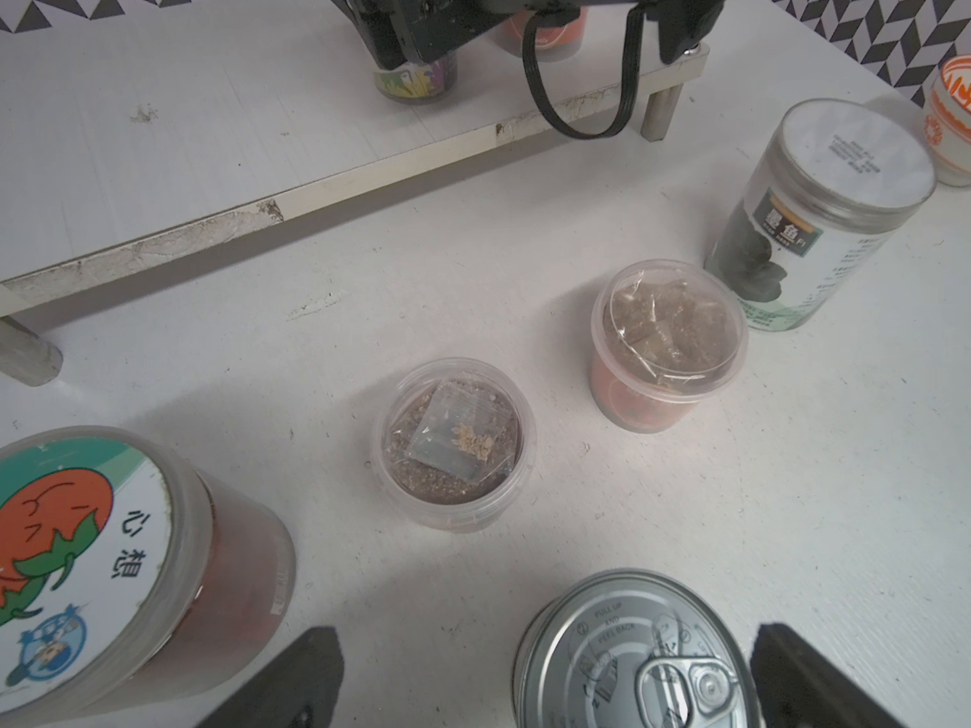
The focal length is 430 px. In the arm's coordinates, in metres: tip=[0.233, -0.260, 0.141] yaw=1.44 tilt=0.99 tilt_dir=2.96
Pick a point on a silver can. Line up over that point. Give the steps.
Silver can: at (632, 672)
Going straight down, the gripper lands at: (506, 645)
Offset right in the image: about 0.037 m
Offset up in the image: about -0.008 m
Image right, in the arm's axes = (cos(yaw), sin(yaw)) = (cos(1.44), sin(1.44)) = (0.130, 0.991)
Image up, in the arm's axes = (-sin(yaw), cos(yaw)) = (-0.991, 0.130)
Move = offset right * image right + offset up * image up = 0.037 * (0.130, 0.991) + (-0.008) * (-0.991, 0.130) = (0.013, 0.036) m
New position = tip + move = (0.233, -0.260) + (0.013, 0.036) = (0.246, -0.224) m
Distance to move = sqrt(0.013^2 + 0.036^2) = 0.038 m
Lined up before the move (within 0.02 m)? 0.038 >= 0.02, so no
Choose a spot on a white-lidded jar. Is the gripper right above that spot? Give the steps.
White-lidded jar: at (843, 179)
Going straight down, the gripper lands at: (506, 645)
Offset right in the image: about 0.164 m
Offset up in the image: about 0.195 m
Image right, in the arm's axes = (cos(yaw), sin(yaw)) = (cos(1.44), sin(1.44)) = (0.130, 0.991)
Image up, in the arm's axes = (-sin(yaw), cos(yaw)) = (-0.991, 0.130)
Move = offset right * image right + offset up * image up = 0.164 * (0.130, 0.991) + 0.195 * (-0.991, 0.130) = (-0.172, 0.188) m
New position = tip + move = (0.233, -0.260) + (-0.172, 0.188) = (0.061, -0.072) m
Distance to move = sqrt((-0.172)^2 + 0.188^2) = 0.255 m
Lined up (within 0.02 m)? 0.255 >= 0.02, so no
